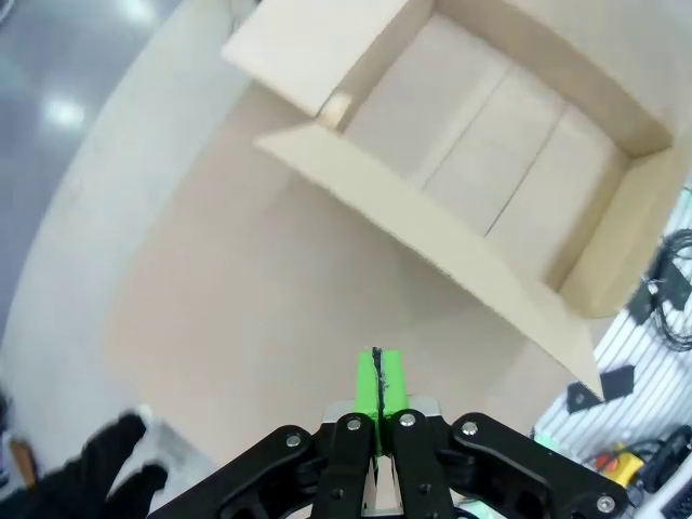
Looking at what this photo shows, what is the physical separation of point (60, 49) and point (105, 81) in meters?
0.500

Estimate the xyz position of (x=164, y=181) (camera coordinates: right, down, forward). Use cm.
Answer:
(-69.9, -32.4, 140.3)

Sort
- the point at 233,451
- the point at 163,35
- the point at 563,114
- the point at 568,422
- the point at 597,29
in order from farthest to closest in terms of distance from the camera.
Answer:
the point at 163,35
the point at 568,422
the point at 233,451
the point at 563,114
the point at 597,29

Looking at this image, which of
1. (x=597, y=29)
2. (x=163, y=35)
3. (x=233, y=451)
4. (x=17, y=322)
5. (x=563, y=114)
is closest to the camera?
(x=597, y=29)

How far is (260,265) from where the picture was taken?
1.620ft

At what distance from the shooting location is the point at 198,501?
7.7cm

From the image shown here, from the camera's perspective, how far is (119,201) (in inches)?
56.26

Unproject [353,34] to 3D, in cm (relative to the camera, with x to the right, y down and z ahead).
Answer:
(1.0, -23.7, 35.7)

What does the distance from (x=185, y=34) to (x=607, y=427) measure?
192.1cm

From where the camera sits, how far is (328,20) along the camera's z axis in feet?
1.148

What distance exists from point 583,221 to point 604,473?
53.2 centimetres

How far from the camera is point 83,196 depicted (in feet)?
4.750

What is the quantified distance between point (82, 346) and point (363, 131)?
170.0 cm

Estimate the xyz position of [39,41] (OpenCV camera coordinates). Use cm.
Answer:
(-171.0, -125.0, 144.3)

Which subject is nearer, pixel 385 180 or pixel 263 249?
pixel 385 180

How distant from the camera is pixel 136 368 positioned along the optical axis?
1.724ft

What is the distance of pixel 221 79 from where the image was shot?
1.358 m

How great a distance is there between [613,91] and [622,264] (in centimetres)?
20.5

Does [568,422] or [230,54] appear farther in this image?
[568,422]

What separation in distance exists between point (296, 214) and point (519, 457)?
16.88 inches

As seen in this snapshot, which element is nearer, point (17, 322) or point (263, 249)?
point (263, 249)

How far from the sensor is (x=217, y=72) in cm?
135.8

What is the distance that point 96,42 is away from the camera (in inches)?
55.42
